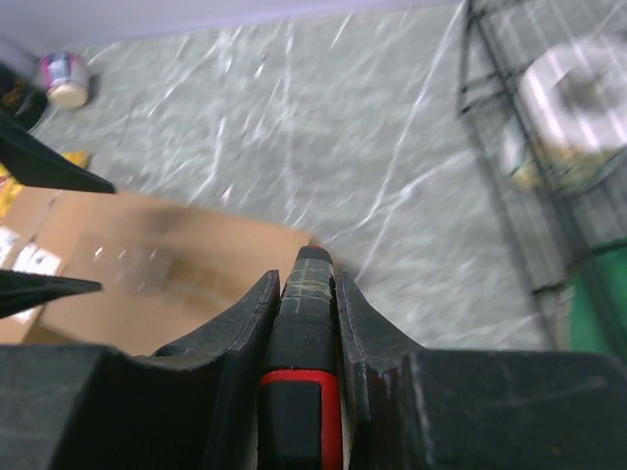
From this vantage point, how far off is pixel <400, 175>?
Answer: Roughly 44.3 cm.
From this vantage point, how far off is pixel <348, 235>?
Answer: Roughly 44.0 cm.
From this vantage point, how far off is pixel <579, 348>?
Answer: Roughly 28.1 cm.
